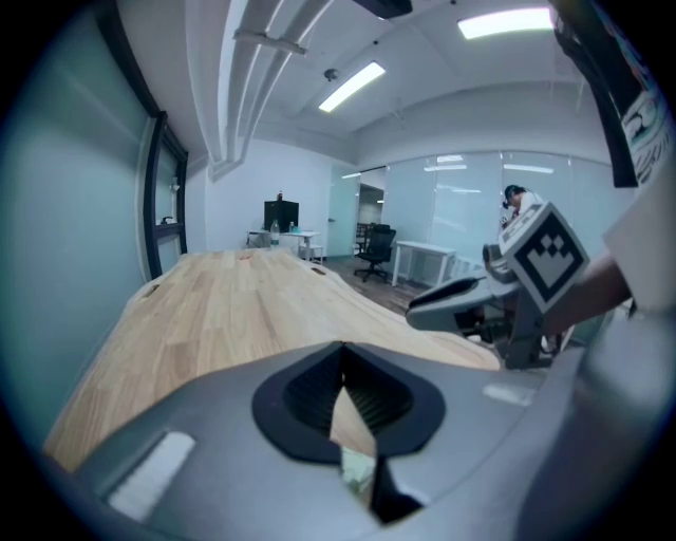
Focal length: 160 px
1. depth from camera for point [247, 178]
The depth is 245.7 centimetres.
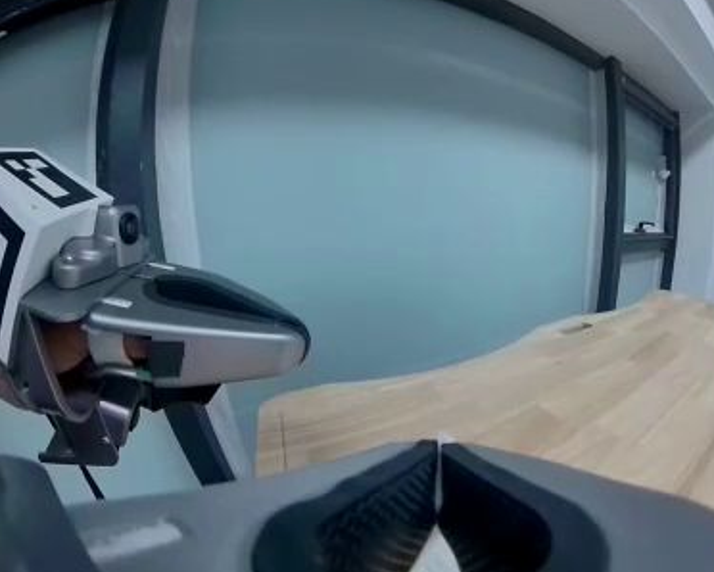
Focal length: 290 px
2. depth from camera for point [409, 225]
The depth is 83.2 centimetres.
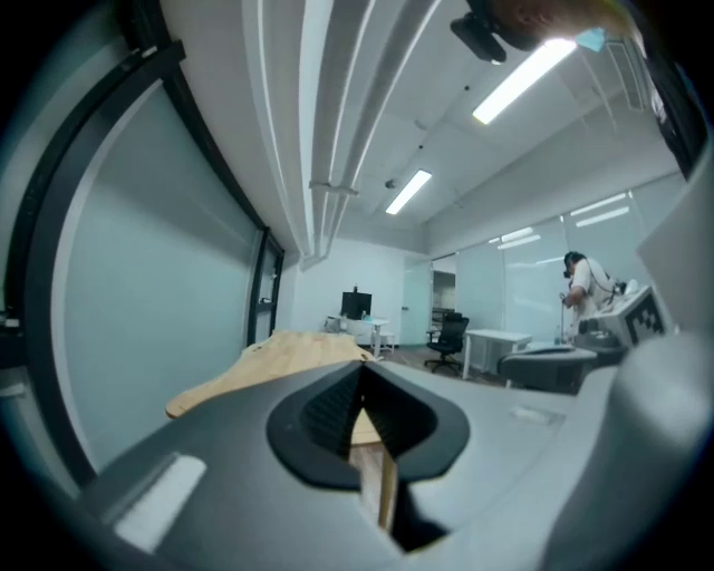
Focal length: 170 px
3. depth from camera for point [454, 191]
The depth is 298.1 centimetres.
